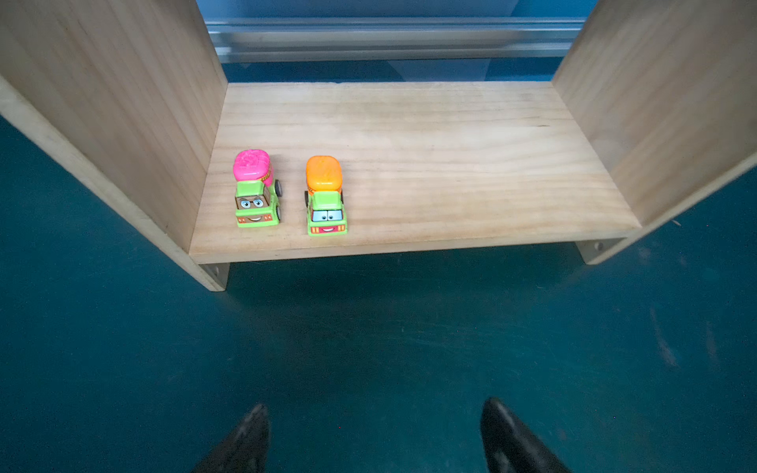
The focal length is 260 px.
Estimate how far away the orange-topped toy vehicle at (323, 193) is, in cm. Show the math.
Physical span: about 5.5 cm
Edge pixels: (320, 156), (328, 234)
Span in the image = sqrt((328 - 320)^2 + (234 - 156)^2) = 78 px
Distance from the camera = focal length * physical span / span in the image = 260 * 5.5 / 78 = 18.3 cm
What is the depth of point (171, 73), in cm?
19.1
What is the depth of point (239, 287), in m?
0.25
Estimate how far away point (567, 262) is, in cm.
28.6
